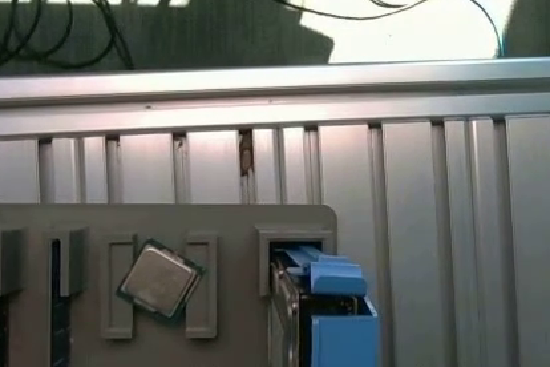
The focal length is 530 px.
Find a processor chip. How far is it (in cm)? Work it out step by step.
Position in the image: (158, 283)
Endpoints: (133, 265), (188, 297)
Span in the image = √((188 − 133)² + (297 − 265)²) = 64 px
Actual span ≈ 3.6 cm
Distance from the camera = focal length × actual span ÷ span in the image = 530 × 3.6 ÷ 64 = 29.8 cm
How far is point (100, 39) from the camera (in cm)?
115.5
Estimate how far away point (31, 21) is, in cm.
115.0
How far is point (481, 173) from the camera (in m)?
0.331
